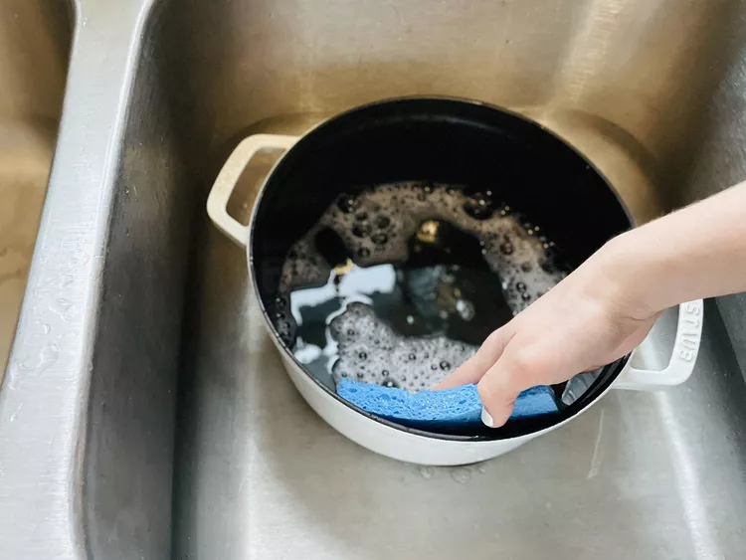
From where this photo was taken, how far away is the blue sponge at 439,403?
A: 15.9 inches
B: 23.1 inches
B
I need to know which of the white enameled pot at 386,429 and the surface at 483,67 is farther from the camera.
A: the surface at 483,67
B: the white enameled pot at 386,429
A
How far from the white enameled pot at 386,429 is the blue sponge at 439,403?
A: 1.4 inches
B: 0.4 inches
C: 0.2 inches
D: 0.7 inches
A
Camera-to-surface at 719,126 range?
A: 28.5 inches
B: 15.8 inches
A
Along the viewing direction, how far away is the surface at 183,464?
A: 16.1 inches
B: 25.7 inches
B
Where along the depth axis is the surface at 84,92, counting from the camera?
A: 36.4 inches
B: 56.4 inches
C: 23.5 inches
C
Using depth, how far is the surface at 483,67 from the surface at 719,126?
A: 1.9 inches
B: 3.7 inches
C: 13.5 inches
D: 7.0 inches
D
